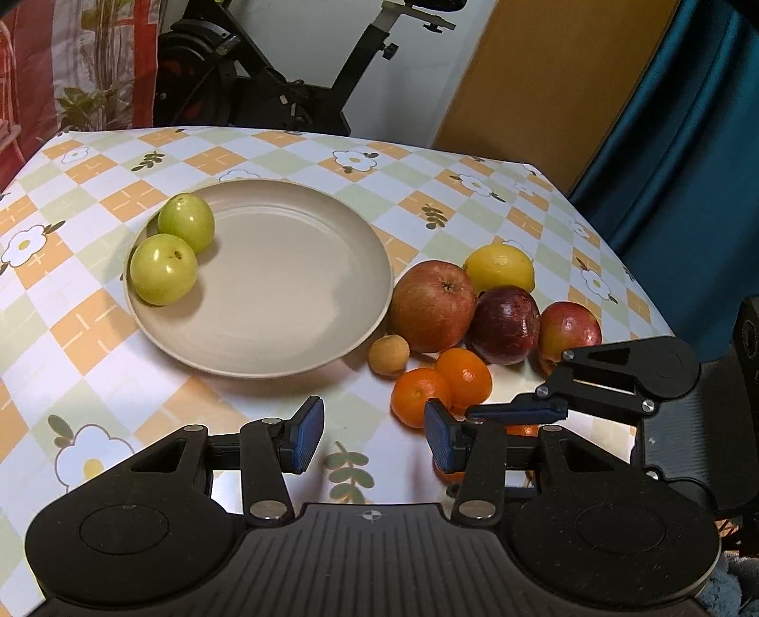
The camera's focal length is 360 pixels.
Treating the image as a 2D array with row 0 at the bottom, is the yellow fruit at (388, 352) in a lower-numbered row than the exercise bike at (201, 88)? yes
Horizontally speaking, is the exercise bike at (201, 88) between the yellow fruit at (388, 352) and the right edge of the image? no
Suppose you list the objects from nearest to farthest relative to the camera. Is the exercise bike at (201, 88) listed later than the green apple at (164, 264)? yes
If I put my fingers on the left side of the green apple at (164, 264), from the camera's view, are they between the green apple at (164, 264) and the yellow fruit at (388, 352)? no
